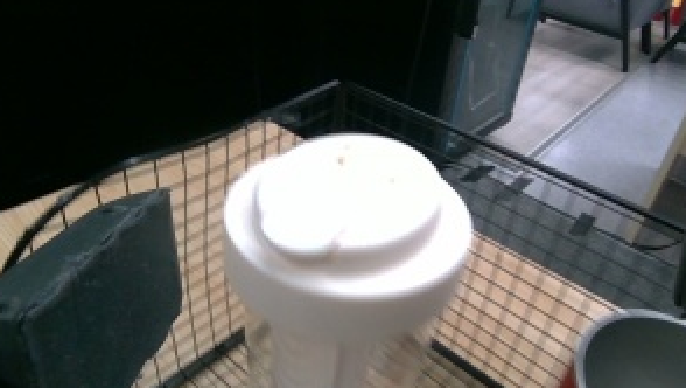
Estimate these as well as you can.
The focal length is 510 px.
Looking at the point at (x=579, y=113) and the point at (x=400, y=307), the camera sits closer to the point at (x=400, y=307).
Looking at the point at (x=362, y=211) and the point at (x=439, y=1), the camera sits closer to the point at (x=362, y=211).
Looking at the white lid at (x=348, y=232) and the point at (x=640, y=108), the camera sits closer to the white lid at (x=348, y=232).
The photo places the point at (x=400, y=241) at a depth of 14.8 cm.
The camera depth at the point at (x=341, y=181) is 16.6 cm.
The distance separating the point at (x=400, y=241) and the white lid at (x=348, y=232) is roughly 1.5 cm.
